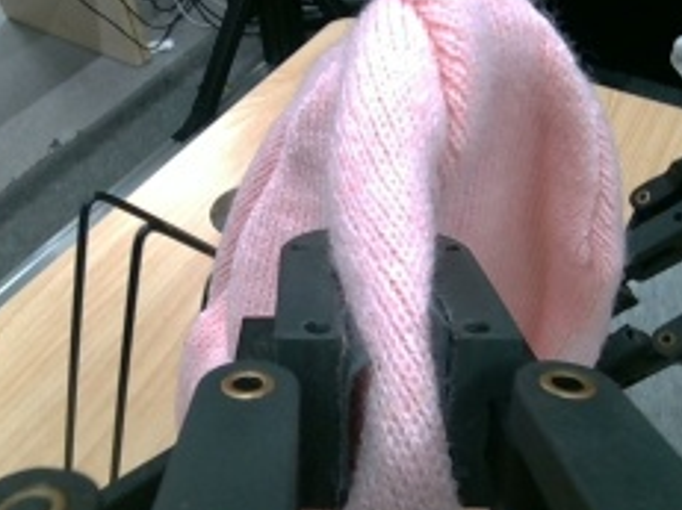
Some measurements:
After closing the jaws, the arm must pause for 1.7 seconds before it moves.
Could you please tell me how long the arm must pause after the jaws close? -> 1.7 seconds
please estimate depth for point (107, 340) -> 38.1cm
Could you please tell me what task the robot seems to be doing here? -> The gripper seems to be picking up or handling a pink knitted item.
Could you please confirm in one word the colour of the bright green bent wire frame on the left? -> Black
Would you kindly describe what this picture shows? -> A dark gripper holds a fold of pink knitted fabric above a light wood-look tabletop, with a bent black wire frame to the left and part of a cardboard box and cables in the background.
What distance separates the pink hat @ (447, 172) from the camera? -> 11.2cm
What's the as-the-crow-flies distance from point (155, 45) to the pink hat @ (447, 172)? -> 170.1cm
